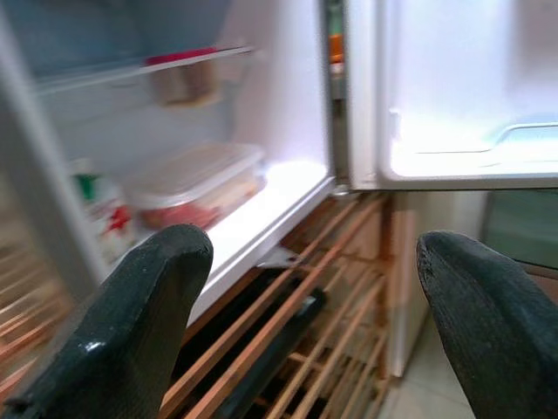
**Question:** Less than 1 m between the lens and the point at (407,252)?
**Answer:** Yes

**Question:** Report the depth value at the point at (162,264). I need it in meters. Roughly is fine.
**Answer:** 0.07 m from the camera.

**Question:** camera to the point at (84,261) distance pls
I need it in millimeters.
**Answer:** Roughly 242 mm from the viewpoint.

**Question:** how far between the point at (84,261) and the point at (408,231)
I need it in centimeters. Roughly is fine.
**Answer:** Approximately 59 cm.

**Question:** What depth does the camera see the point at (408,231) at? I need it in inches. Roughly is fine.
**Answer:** 27 in.

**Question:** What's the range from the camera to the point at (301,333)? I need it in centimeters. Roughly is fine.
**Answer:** 53 cm, roughly.

